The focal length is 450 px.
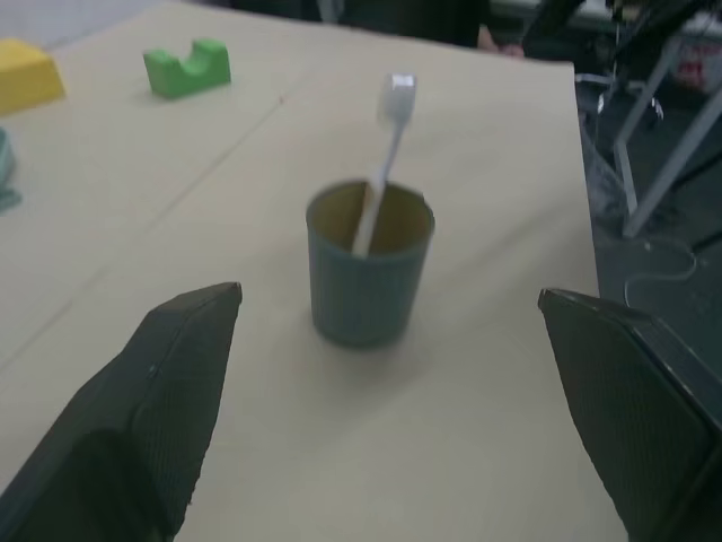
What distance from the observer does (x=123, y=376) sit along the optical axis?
62 millimetres

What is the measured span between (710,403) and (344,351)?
24.9 centimetres

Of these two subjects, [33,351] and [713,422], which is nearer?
[713,422]

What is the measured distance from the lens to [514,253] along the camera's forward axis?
1.248 ft

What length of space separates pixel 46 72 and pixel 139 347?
0.606 m

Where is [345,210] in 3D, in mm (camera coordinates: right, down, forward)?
(-10, -41, 294)

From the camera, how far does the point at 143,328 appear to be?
0.072 metres

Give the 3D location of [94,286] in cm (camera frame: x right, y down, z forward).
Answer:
(-20.4, 1.1, 33.7)

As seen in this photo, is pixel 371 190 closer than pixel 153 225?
Yes

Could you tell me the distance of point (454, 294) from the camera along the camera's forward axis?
0.340 m

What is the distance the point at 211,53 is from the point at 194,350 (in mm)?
598

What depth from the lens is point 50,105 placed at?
1.745ft

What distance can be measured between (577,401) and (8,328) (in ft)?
1.187

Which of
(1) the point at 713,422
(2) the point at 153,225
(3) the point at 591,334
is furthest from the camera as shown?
(2) the point at 153,225

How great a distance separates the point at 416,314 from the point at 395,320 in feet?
0.108

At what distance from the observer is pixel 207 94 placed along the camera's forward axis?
22.64 inches

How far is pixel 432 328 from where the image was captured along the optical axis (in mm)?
315

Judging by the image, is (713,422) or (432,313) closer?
(713,422)

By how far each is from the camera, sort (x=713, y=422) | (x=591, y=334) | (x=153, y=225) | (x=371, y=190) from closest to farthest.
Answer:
(x=713, y=422)
(x=591, y=334)
(x=371, y=190)
(x=153, y=225)

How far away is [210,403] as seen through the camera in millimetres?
80

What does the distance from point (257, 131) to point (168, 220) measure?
6.94 inches

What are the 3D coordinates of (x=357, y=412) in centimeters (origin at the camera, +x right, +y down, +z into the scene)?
(-0.2, 8.5, 26.8)

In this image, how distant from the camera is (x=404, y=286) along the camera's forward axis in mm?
276
